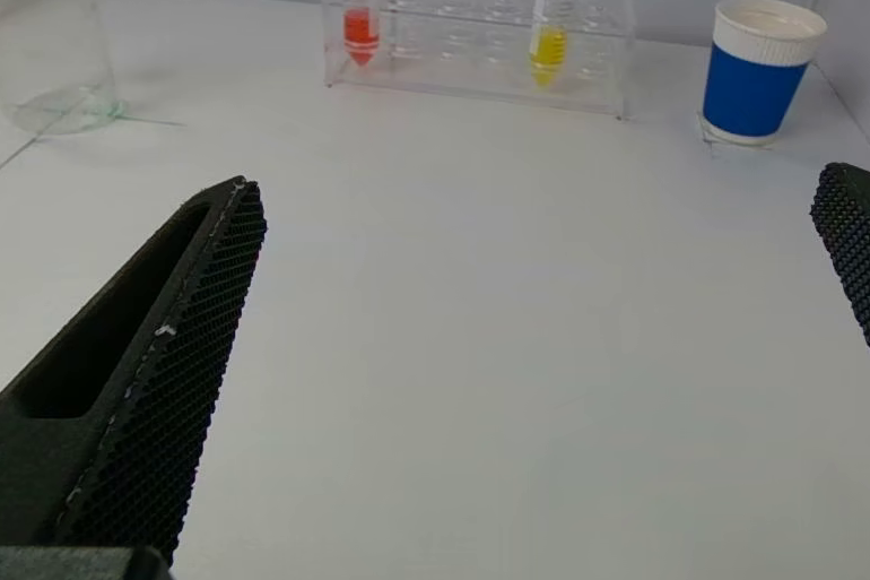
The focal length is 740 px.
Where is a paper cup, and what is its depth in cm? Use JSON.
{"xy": [765, 29], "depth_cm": 54.5}
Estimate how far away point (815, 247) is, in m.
0.452
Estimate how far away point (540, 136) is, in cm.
53.8
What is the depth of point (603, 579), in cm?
27.1
